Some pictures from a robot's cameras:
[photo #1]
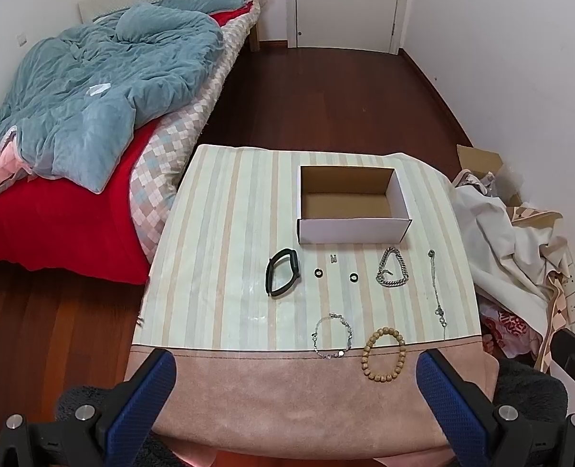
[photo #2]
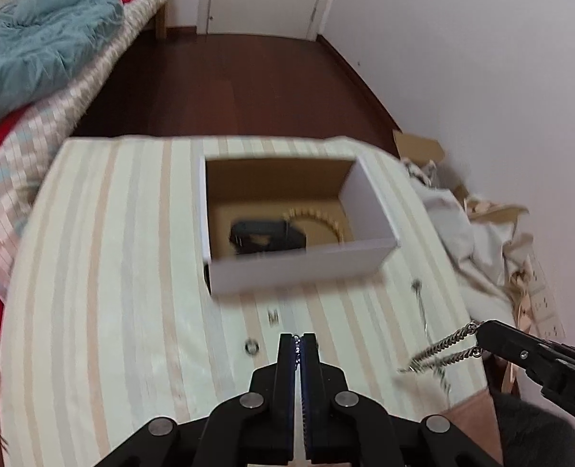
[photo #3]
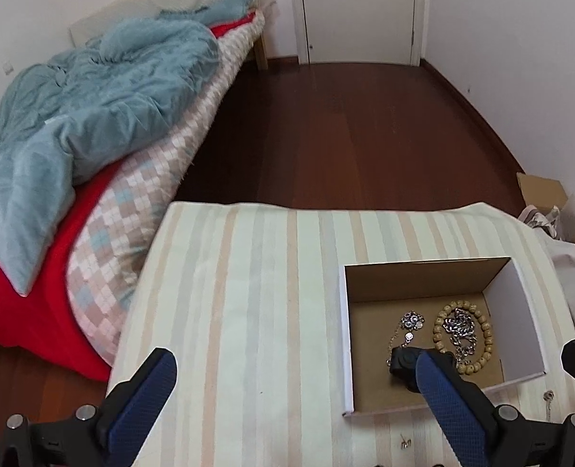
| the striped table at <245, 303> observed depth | 0.306 metres |
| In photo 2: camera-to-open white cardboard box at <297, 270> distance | 0.267 metres |
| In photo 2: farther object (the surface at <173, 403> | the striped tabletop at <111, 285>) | The striped tabletop at <111, 285> |
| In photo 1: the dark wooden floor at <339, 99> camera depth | 1.589 metres |
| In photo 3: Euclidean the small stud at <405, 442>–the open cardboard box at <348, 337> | 0.124 metres |
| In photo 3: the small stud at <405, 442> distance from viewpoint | 0.196 metres |
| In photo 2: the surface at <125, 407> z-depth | 0.195 metres |
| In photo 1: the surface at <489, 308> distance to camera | 0.743 metres |
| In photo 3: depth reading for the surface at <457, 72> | 1.379 metres |
